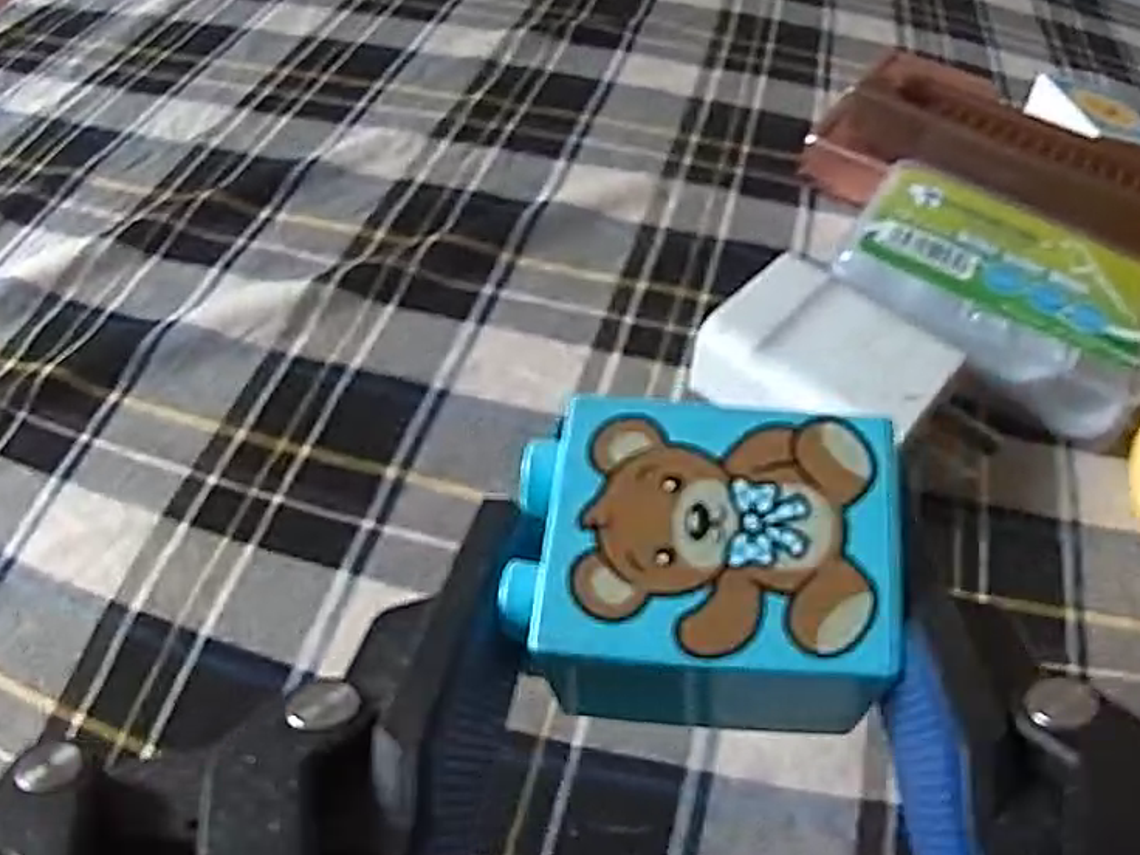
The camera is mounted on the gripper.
<question>For a robot that picked up the blue block near (x=714, y=573), which way would it carry it to reach the plaid cloth near (x=146, y=357), left or right in the frame?</question>
<answer>left</answer>
<question>Which direction on screen, down or up, brings the blue block near (x=714, y=573) to the plaid cloth near (x=146, y=357)?</question>
<answer>up</answer>
<question>If the plaid cloth near (x=146, y=357) stays put, does the blue block near (x=714, y=573) need a nudge closer to the camera or farther from the camera to meet it?</question>
<answer>farther</answer>
<question>Is the gripper opening of 0.062 metres too narrow to fit around the blue block near (x=714, y=573)? Yes or no?</question>
<answer>No</answer>
